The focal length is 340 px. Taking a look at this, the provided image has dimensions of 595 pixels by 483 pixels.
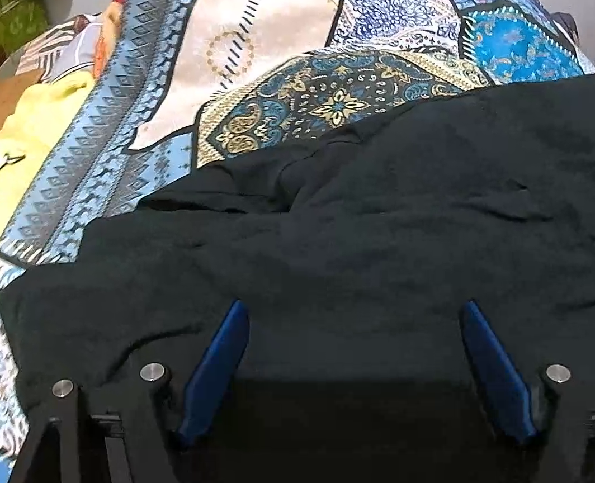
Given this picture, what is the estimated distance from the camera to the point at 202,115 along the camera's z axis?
25.9cm

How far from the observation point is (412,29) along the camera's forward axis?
32.1 cm

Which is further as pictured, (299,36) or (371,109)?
(299,36)

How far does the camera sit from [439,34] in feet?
0.973

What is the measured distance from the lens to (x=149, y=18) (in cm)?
29.6

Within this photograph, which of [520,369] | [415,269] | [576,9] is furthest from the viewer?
[576,9]

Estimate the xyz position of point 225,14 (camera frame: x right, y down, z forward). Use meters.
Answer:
(-0.088, -0.241, 0.308)

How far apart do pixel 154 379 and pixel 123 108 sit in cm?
33.4

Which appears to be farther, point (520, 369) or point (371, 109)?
point (371, 109)

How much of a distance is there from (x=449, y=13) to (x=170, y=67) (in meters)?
0.356

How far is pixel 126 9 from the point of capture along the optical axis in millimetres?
282

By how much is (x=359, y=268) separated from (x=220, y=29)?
0.324m

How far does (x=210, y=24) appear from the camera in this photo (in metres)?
0.308

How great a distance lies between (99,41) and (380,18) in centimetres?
35.1

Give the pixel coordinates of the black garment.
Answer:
(409, 235)

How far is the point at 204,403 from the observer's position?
7.8 cm

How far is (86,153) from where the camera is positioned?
282 mm

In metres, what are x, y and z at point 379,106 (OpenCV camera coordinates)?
(0.052, -0.087, 0.204)
